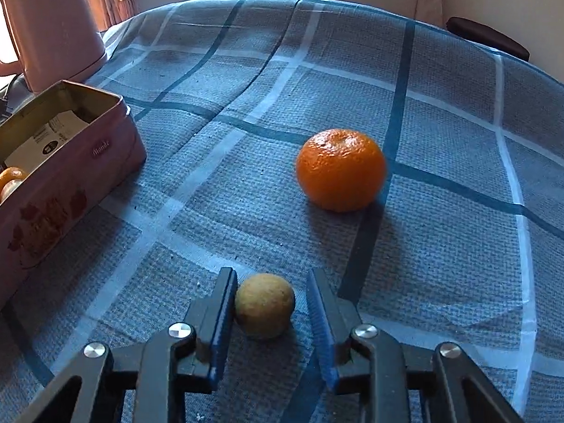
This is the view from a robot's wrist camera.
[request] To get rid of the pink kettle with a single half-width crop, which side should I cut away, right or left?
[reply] left
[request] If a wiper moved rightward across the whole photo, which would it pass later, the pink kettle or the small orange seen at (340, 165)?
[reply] the small orange
